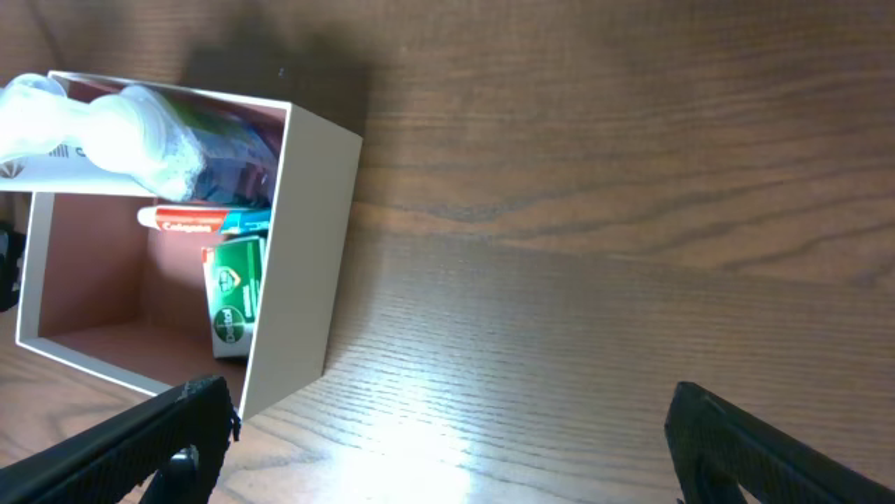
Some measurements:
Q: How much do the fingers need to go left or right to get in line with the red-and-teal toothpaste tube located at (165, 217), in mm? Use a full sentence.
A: With respect to the gripper tips, the lateral displacement of the red-and-teal toothpaste tube located at (165, 217) is 224 mm to the left.
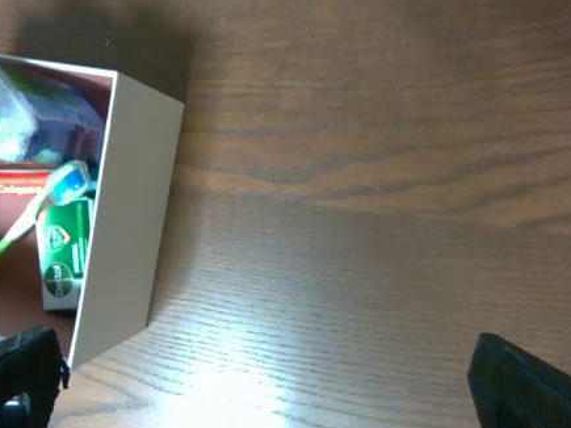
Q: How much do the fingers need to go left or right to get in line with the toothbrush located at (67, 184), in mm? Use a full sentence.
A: With respect to the gripper tips, the lateral displacement of the toothbrush located at (67, 184) is 142 mm to the left.
